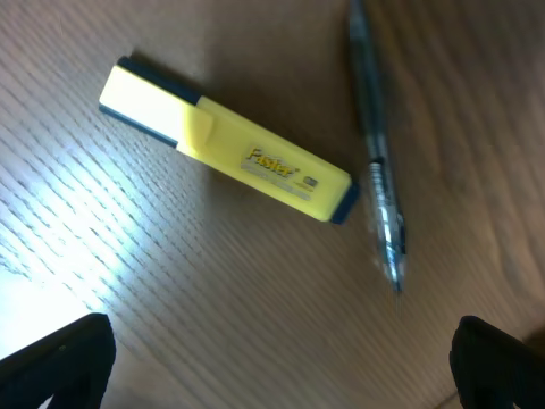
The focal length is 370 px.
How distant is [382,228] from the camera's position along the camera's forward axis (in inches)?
7.36

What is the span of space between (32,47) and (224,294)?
137 millimetres

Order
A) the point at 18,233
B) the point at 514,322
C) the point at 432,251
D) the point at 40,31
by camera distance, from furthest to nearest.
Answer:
1. the point at 514,322
2. the point at 432,251
3. the point at 18,233
4. the point at 40,31

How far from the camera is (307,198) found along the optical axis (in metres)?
0.167

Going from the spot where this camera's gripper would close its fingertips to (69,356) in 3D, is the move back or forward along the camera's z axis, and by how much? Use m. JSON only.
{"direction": "back", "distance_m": 0.017}

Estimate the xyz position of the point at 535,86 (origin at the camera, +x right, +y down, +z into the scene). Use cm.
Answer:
(13.3, -6.0, 18.3)

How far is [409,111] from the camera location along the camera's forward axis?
17.7 cm

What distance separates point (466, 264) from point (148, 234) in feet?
0.569

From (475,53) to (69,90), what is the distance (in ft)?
0.603

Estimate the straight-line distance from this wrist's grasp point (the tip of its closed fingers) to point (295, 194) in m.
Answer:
0.081

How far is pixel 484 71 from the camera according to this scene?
0.578 feet

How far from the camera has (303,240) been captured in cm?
18.8

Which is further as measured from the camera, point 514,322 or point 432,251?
point 514,322

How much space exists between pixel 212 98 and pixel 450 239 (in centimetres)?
14.6

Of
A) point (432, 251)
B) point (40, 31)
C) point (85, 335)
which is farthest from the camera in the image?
point (432, 251)

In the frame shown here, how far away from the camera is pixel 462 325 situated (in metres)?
0.091

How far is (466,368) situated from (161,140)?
5.16 inches

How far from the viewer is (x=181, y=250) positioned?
0.180 metres

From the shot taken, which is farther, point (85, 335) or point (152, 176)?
point (152, 176)

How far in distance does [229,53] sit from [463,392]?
0.146 m

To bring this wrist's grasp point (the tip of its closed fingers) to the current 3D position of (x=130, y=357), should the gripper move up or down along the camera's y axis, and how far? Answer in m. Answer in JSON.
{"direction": "down", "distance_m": 0.046}

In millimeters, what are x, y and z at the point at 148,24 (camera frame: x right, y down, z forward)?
(-51, -73, 150)

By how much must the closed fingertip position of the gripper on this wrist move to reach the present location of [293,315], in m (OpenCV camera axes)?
(0.011, 0.026, 0.105)

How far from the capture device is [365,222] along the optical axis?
19.0cm

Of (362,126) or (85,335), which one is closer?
(85,335)

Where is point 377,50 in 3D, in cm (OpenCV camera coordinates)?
(4.8, -7.0, 16.7)

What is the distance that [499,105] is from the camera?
7.19 inches
